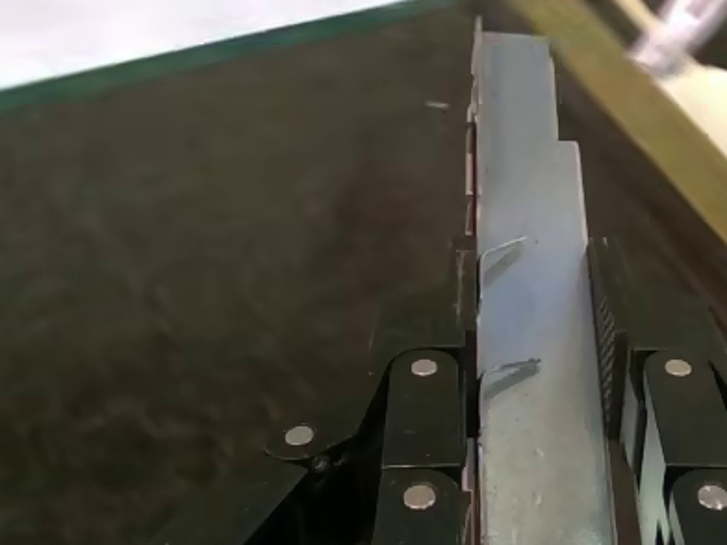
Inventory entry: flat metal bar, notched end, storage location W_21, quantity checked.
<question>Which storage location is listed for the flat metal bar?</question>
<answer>W_21</answer>
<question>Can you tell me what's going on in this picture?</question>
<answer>A black robotic gripper has a long, notched metal piece between its jaws, above a dark surface.</answer>
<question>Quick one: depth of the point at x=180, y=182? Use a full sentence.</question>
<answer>The image puts the point at x=180, y=182 at a depth of 30.0 cm.</answer>
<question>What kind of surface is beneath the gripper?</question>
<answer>It is a dark, matte surface with a green edge along one side.</answer>
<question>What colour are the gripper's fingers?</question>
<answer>Black</answer>
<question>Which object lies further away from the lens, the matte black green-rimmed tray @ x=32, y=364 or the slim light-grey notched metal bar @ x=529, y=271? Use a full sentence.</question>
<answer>Seen from the camera, of the matte black green-rimmed tray @ x=32, y=364 and the slim light-grey notched metal bar @ x=529, y=271 the further one is the matte black green-rimmed tray.</answer>
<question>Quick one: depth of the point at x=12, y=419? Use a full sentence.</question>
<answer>The point at x=12, y=419 has a depth from the camera of 24.2 cm.</answer>
